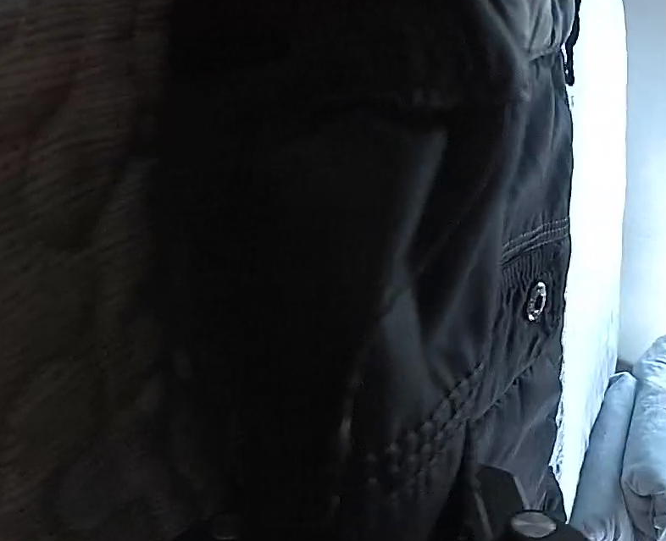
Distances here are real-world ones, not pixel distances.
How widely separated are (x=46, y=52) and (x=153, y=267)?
4.8 cm

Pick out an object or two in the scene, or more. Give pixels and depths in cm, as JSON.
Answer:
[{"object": "pants", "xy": [380, 192], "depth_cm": 8.1}]

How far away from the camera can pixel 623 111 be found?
126.9cm

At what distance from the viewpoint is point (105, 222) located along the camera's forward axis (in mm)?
91

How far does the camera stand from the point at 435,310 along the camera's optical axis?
0.301 feet

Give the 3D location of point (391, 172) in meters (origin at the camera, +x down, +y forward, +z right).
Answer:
(-0.016, 0.082, 0.009)

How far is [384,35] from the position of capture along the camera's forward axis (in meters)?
0.081

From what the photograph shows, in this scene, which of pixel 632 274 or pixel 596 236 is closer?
pixel 596 236

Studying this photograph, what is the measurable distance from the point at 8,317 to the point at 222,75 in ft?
0.191

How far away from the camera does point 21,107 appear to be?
0.073 meters

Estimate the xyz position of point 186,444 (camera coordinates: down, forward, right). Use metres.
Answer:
(0.040, 0.112, -0.034)

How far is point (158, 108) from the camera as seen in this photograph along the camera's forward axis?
0.098 metres

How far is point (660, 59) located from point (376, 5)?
2146 mm

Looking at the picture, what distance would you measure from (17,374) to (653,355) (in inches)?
70.51

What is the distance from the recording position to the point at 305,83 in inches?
3.36

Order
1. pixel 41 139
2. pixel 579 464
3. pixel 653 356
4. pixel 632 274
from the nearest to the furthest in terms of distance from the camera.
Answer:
pixel 41 139 < pixel 579 464 < pixel 653 356 < pixel 632 274

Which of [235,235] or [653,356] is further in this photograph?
[653,356]

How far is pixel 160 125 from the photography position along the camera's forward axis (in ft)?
0.326
